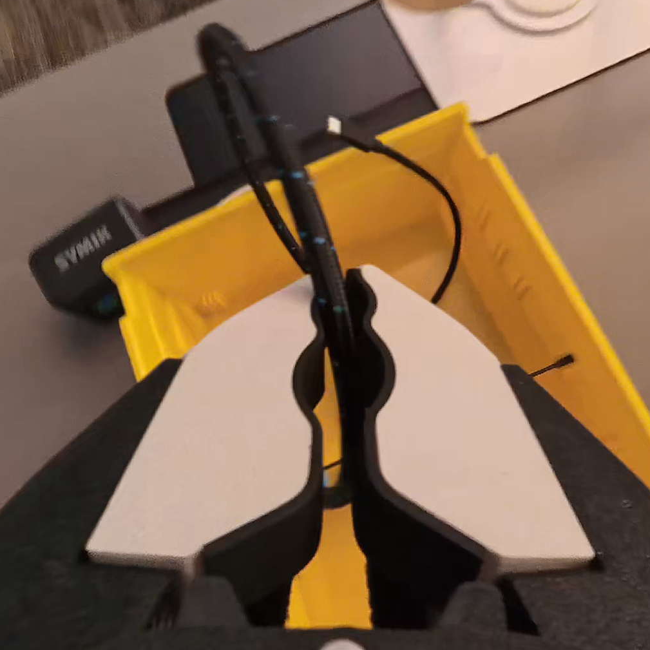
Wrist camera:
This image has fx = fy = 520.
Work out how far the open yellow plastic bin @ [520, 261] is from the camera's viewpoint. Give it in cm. 27 cm
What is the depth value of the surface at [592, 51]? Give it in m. 0.37 m
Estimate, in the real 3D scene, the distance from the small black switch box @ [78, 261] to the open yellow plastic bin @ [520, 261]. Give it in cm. 27 cm
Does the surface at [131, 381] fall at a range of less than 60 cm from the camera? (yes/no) yes
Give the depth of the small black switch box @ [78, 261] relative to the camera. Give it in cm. 34 cm
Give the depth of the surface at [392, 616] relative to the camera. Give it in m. 0.31 m
